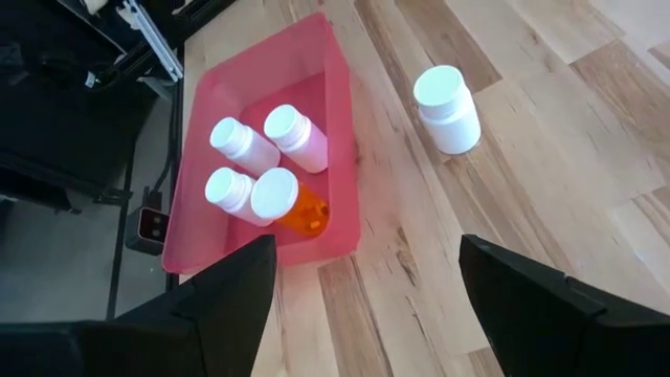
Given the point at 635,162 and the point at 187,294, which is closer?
the point at 187,294

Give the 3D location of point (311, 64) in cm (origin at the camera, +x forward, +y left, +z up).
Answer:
(41.0, 3.6, 15.1)

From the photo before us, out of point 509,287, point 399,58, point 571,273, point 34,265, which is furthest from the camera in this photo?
point 34,265

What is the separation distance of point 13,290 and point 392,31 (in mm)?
3494

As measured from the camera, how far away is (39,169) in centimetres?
197.7

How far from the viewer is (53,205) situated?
244.2cm

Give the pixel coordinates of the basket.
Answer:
(215, 100)

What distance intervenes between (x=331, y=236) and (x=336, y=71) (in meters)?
0.178

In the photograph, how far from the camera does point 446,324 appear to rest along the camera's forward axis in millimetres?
244

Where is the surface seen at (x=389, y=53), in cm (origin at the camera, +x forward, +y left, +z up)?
(37.8, -5.5, 15.1)

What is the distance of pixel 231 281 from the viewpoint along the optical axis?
7.3 cm

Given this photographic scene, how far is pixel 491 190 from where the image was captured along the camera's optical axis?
266mm

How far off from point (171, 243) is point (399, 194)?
0.729 feet

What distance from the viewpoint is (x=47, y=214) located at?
2804 millimetres

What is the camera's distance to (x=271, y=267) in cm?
9.8

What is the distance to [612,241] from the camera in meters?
0.216

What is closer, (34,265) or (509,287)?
(509,287)

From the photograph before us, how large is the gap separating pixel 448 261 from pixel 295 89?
285 mm
